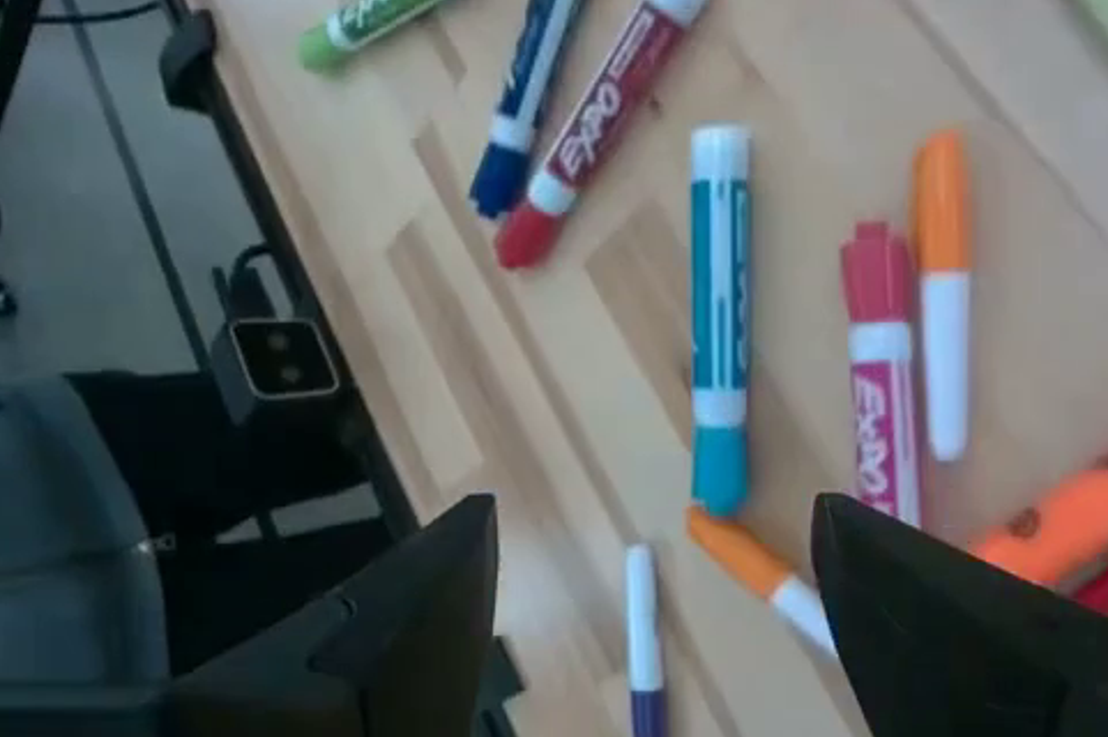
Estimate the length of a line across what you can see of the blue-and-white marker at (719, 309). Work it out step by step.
True size ≈ 12.0 cm
Opposite edges: (719, 125), (719, 514)
Size in pixels = 514 - 125 = 389 px
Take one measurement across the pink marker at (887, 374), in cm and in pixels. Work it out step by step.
True size ≈ 1.5 cm
Opposite edges: (854, 377), (911, 373)
Size in pixels = sqrt((911 - 854)^2 + (377 - 373)^2) = 57 px
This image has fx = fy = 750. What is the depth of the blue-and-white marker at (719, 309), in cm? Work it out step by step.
Depth = focal length * true size / size in pixels = 750 * 12.0 / 389 = 23.1 cm
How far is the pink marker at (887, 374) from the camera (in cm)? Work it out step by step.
Depth = focal length * true size / size in pixels = 750 * 1.5 / 57 = 19.7 cm
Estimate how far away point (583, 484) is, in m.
0.29
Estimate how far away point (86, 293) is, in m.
2.50
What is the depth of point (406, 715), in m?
0.07
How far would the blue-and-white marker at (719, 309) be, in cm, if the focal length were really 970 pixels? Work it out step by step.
Depth = focal length * true size / size in pixels = 970 * 12.0 / 389 = 29.9 cm
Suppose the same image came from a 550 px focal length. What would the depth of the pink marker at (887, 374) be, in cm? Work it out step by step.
Depth = focal length * true size / size in pixels = 550 * 1.5 / 57 = 14.5 cm
